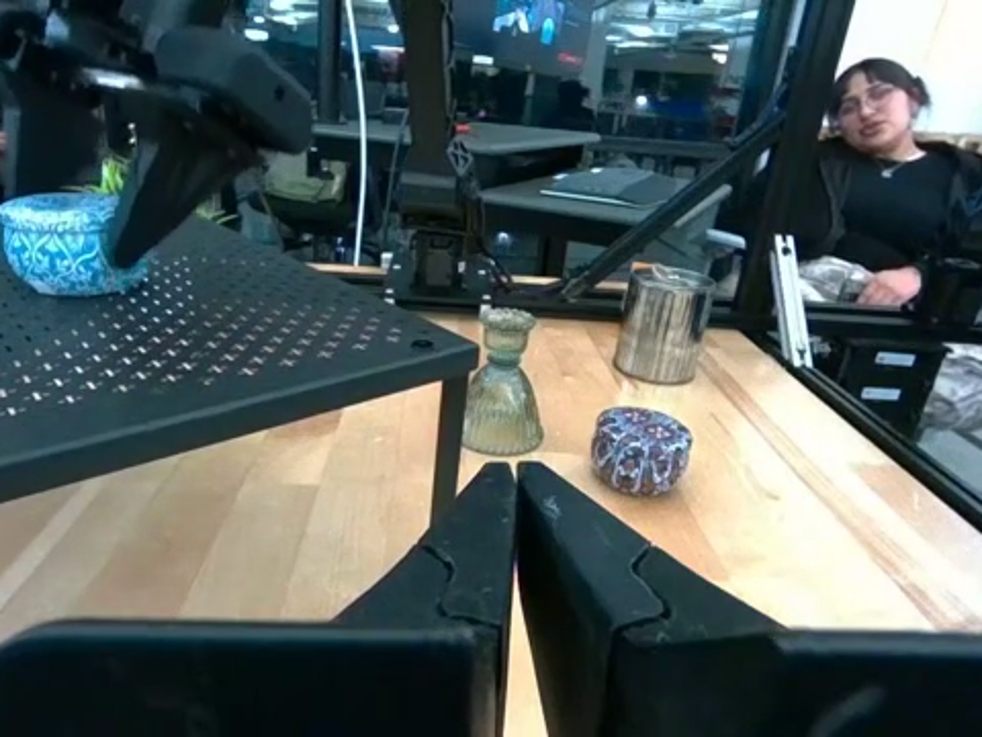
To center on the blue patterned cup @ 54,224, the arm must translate left.
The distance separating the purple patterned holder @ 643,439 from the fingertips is 0.33 meters.
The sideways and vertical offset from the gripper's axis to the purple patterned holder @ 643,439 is 0.11 meters to the right and 0.12 meters down.
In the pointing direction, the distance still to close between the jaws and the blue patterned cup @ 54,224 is 0.19 meters.
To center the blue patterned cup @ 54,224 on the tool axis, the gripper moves 0.18 meters to the left and 0.02 meters up.
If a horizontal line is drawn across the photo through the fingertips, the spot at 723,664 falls below it.
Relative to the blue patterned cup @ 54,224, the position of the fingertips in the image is lower.
